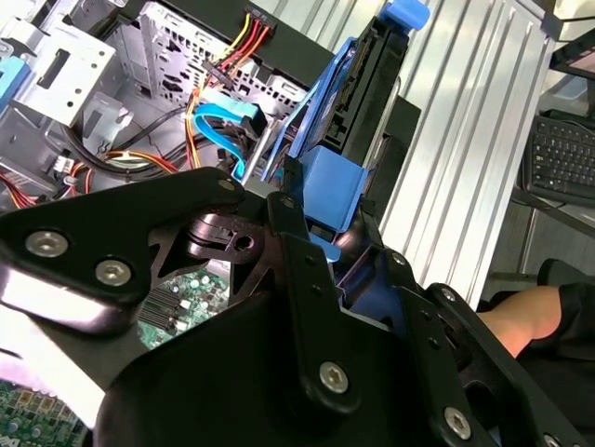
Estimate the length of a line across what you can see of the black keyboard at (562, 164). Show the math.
Physical size ≈ 15.7 cm
Opposite edges: (555, 200), (572, 123)
Size in pixels = √((572 - 555)² + (200 - 123)²) = 79 px
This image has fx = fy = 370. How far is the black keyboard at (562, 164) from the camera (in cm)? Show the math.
Distance from the camera = focal length × physical size / size in pixels = 370 × 15.7 / 79 = 73.5 cm
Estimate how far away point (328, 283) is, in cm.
8.7
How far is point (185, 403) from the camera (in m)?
0.06
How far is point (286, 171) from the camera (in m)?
0.15
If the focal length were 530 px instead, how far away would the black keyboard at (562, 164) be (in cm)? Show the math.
Distance from the camera = focal length × physical size / size in pixels = 530 × 15.7 / 79 = 105.3 cm
